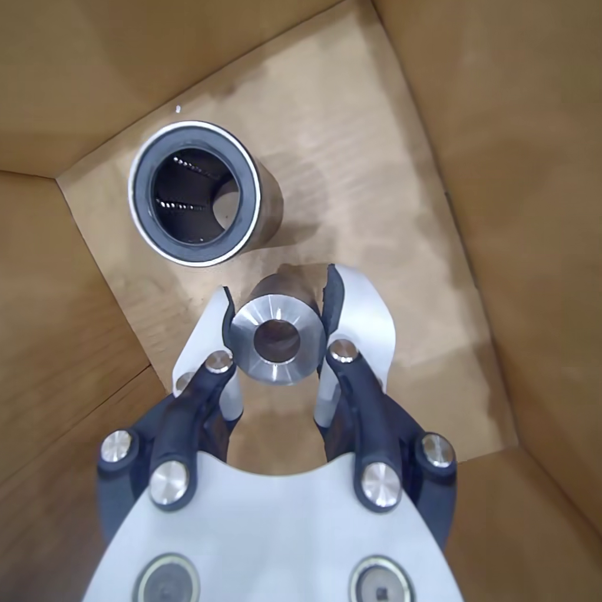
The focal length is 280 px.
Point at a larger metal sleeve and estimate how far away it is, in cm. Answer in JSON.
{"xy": [197, 192], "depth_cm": 13.8}
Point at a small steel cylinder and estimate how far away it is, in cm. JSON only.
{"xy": [274, 344], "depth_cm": 11.4}
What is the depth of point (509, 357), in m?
0.150
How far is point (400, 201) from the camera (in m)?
0.154
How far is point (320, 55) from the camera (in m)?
0.142
